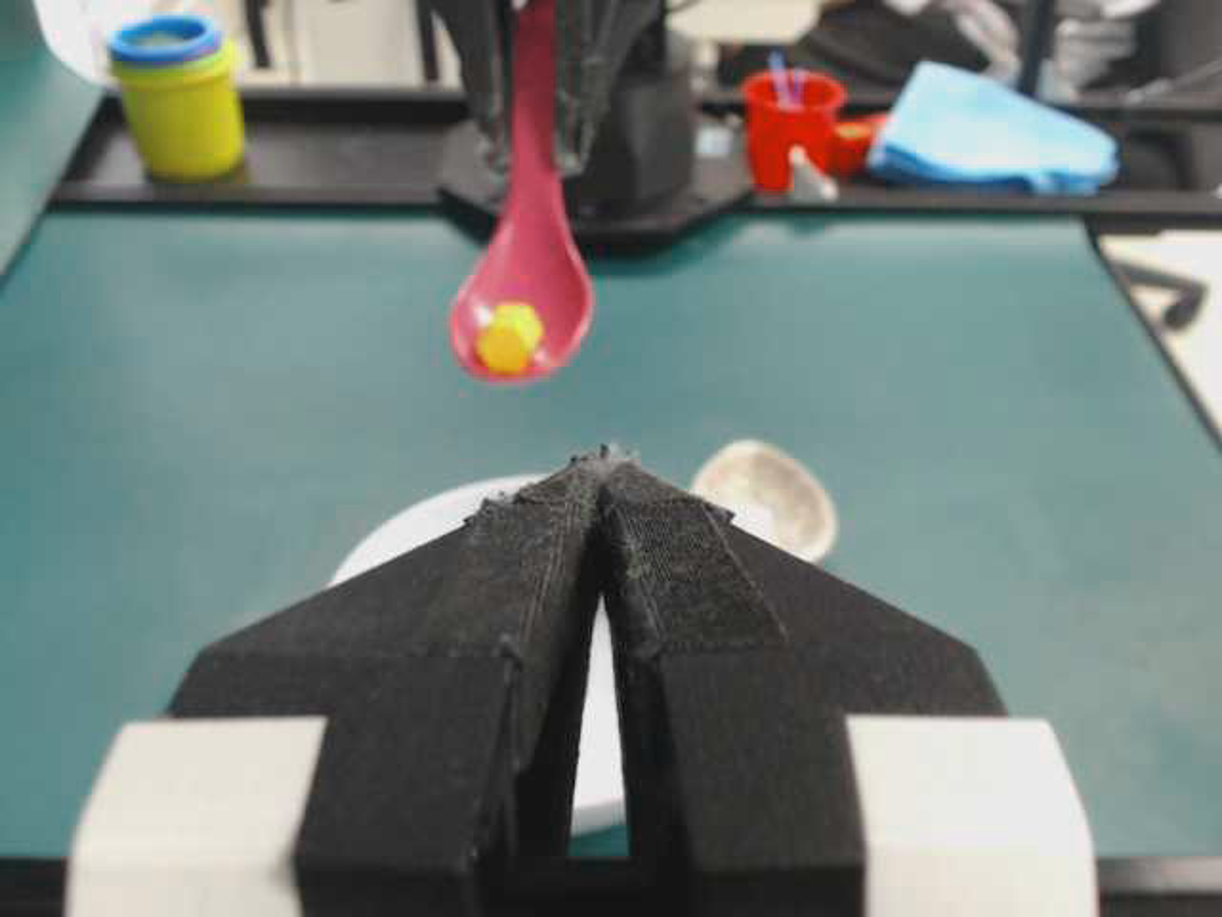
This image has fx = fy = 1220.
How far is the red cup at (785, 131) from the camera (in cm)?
80.9
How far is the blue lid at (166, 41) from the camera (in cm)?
75.8
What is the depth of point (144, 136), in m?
0.765
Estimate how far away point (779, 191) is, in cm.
79.2
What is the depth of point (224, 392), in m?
0.596
